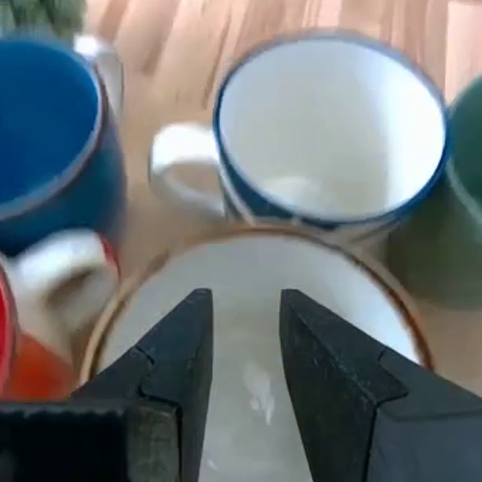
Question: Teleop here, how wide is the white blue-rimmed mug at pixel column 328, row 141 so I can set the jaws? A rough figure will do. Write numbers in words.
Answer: Eighty-three millimetres

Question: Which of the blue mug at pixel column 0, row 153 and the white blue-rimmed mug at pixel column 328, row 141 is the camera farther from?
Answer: The blue mug

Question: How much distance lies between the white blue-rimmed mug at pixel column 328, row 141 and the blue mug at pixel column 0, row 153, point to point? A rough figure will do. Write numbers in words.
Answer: One hundred fifty millimetres

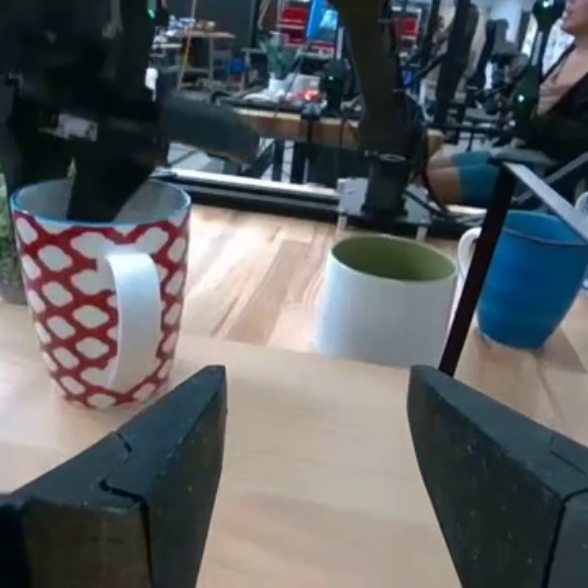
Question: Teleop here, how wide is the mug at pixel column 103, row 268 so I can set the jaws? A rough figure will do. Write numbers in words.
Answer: Seventy-one millimetres

